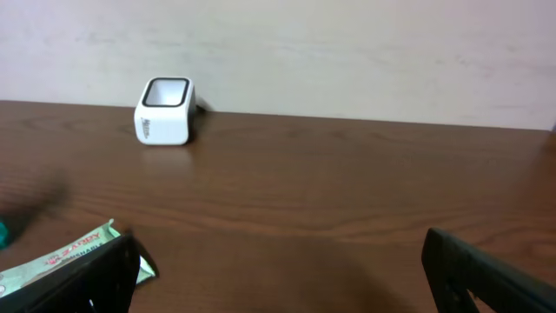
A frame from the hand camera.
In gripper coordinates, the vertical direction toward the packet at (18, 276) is down.
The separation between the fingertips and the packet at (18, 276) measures 10 in.
